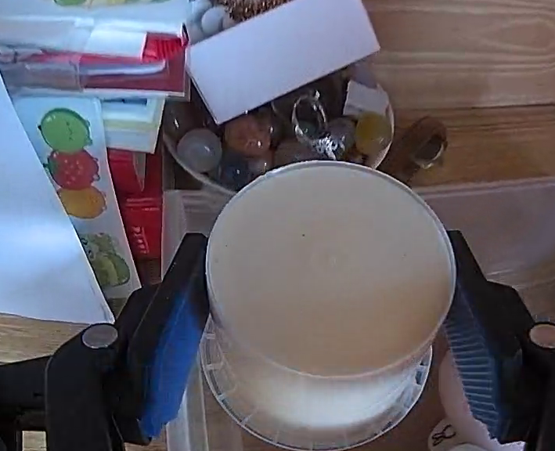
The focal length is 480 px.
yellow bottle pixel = Not in this picture
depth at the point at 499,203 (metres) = 0.176
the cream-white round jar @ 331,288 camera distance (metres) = 0.096
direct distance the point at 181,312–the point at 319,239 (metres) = 0.032
